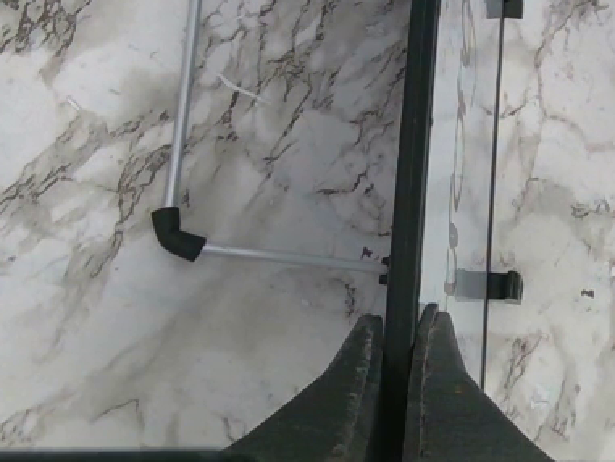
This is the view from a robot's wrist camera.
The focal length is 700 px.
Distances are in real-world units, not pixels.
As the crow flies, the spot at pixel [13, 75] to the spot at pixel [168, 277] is 96 mm.
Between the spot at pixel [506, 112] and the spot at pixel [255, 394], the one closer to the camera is the spot at pixel [255, 394].
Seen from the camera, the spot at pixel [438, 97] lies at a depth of 138 mm.
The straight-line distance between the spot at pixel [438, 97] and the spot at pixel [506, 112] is 253 mm.
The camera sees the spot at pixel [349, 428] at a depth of 85 mm.
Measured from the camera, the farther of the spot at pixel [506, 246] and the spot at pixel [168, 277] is the spot at pixel [506, 246].
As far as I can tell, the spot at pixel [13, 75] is 289 mm from the camera.
